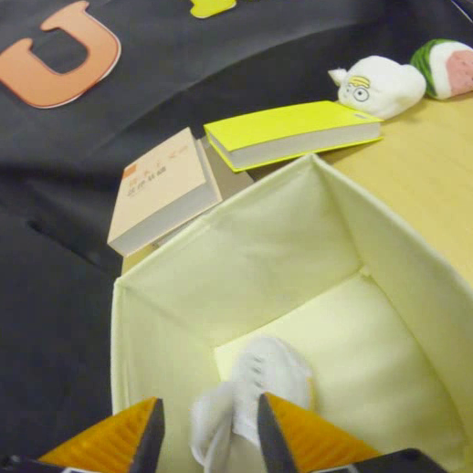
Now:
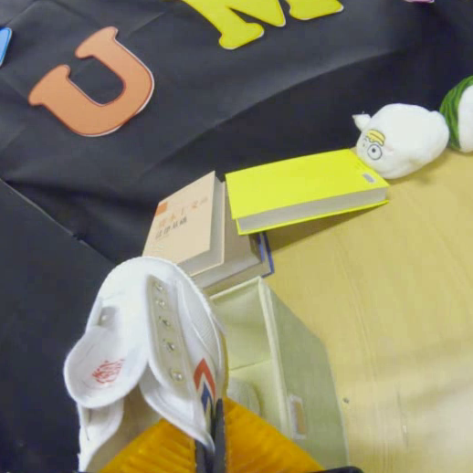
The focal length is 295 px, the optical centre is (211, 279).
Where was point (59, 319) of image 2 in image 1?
[12, 319]
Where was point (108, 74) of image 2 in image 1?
[72, 44]
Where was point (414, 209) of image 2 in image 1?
[411, 144]
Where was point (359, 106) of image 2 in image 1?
[330, 66]
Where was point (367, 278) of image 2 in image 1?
[392, 205]
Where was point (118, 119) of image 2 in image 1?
[78, 87]
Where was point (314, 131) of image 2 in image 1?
[285, 91]
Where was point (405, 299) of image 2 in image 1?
[442, 217]
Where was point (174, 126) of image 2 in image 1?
[139, 88]
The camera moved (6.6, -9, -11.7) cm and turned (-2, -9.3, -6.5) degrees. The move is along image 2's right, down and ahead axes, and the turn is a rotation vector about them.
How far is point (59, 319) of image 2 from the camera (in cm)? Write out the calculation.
Match in image 1: (12, 319)
Lens distortion: too large to triangulate
Estimated depth ≈ 78.9 cm
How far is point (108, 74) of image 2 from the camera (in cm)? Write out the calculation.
Match in image 1: (72, 44)
Lens distortion: too large to triangulate
Estimated depth ≈ 49.4 cm
